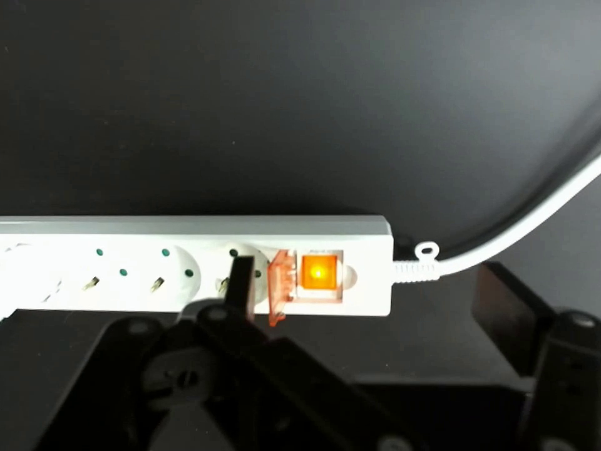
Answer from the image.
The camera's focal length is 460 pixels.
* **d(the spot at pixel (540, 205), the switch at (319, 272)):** 13.8 cm
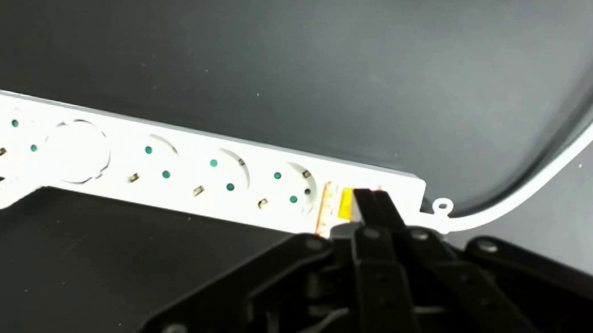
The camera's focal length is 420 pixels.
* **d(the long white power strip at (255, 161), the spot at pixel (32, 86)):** 16.2 cm
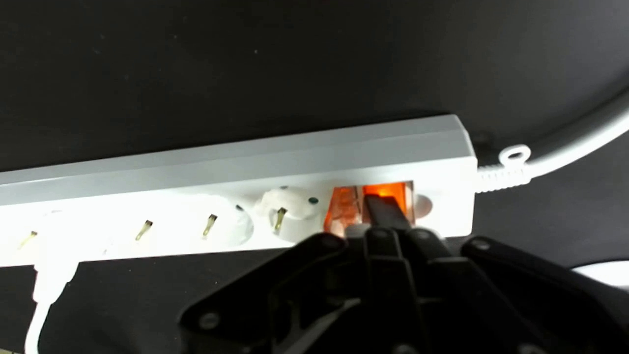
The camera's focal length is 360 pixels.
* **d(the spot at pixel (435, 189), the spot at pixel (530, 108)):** 6.5 cm
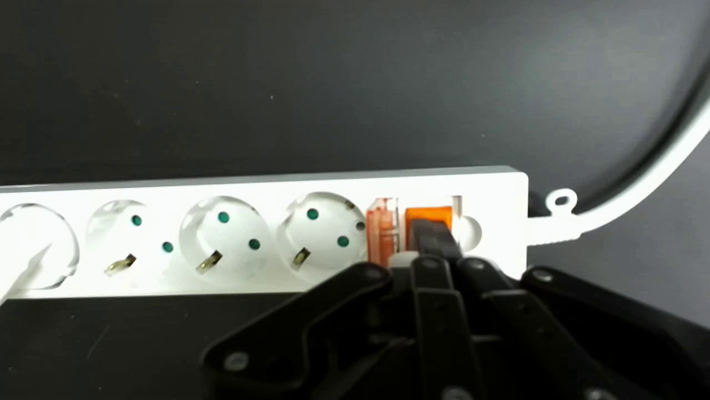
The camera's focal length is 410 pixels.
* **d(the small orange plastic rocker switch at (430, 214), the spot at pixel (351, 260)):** 4.2 cm
